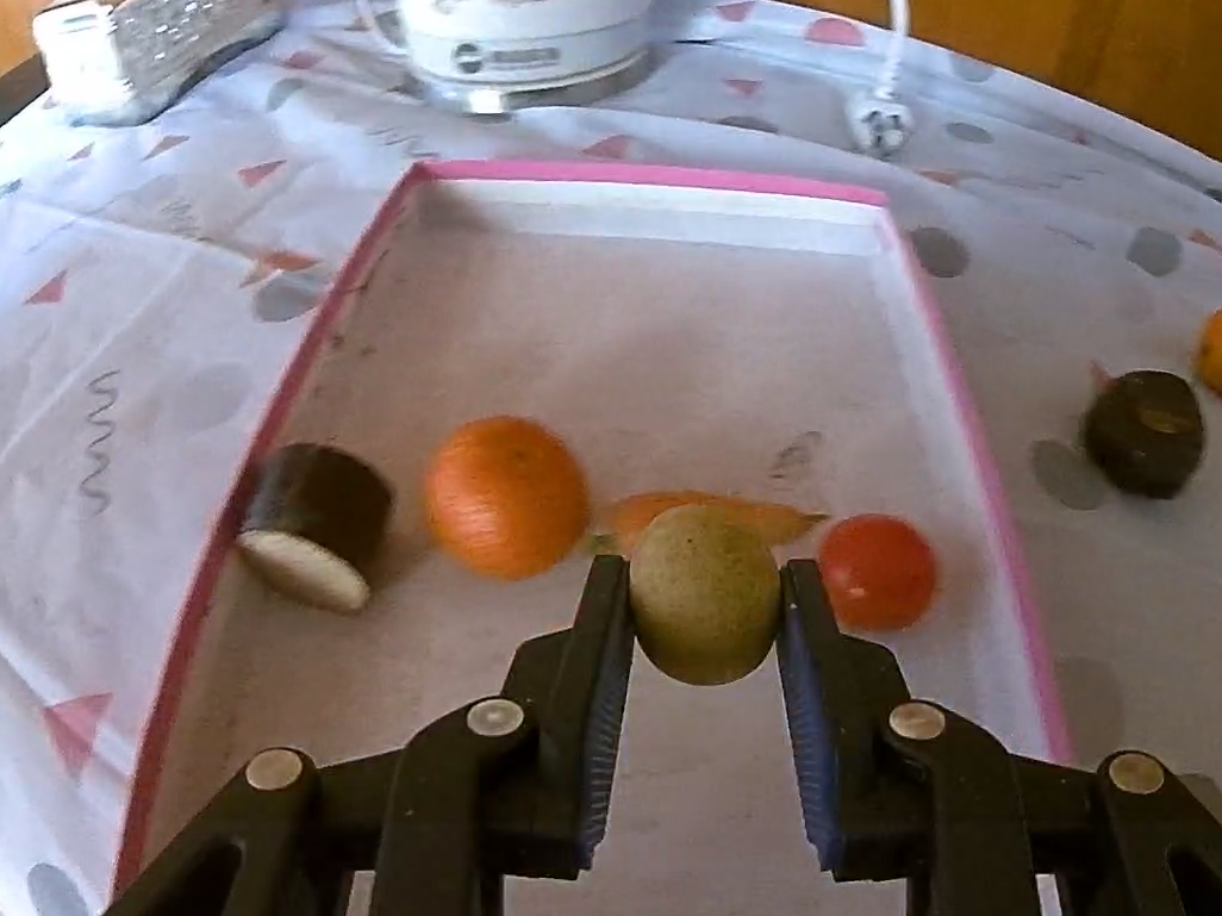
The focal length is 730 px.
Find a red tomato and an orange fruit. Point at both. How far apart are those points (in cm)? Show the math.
Red tomato: at (874, 562), depth ≈ 16.4 cm
Orange fruit: at (504, 492), depth ≈ 15.4 cm
Gap in the image plane ≈ 8.5 cm
Depth gap = 16.4 − 15.4 = 1.0 cm
Straight-line distance = √(gap in the image plane² + depth gap²) = √(8.5² + 1.0²) = 8.6 cm
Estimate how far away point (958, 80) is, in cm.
41.7
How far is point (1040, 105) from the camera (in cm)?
41.8
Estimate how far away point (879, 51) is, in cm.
41.9
